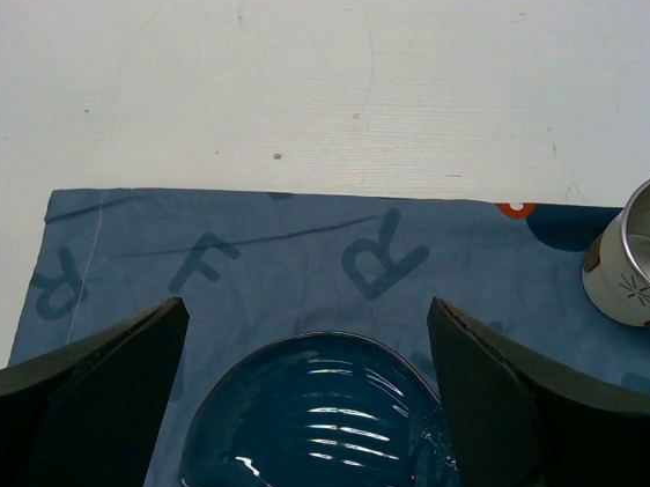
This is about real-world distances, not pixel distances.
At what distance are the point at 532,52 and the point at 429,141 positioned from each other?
0.378ft

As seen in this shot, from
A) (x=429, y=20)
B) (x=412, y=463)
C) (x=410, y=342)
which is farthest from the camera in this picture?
(x=429, y=20)

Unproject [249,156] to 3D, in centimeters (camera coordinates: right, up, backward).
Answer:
(-6.5, 7.4, -38.9)

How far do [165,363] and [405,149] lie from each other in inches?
11.08

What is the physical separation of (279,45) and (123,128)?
6.51 inches

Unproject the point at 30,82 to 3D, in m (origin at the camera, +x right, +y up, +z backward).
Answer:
(-0.306, 0.167, -0.471)

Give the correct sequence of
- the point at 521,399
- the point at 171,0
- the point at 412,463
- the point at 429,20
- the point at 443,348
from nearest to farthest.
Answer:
the point at 521,399
the point at 443,348
the point at 412,463
the point at 429,20
the point at 171,0

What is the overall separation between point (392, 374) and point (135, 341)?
206 millimetres

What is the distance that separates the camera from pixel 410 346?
1.005 ft

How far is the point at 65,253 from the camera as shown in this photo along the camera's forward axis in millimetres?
386

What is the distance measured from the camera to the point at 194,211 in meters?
0.377

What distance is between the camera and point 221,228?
0.367 m

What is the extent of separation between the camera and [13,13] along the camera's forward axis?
1.684 ft

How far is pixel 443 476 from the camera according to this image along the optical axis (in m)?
0.264

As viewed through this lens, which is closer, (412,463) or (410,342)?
(412,463)

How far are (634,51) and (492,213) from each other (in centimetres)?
18.1

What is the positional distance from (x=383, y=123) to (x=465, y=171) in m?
0.079

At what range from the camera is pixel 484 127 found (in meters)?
0.357

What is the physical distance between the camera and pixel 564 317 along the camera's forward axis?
29.5 centimetres

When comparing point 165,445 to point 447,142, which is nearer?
point 165,445

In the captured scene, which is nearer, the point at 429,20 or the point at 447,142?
the point at 447,142

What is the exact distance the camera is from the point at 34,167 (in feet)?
1.417

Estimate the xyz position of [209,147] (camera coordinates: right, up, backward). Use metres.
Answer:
(-0.101, 0.084, -0.401)
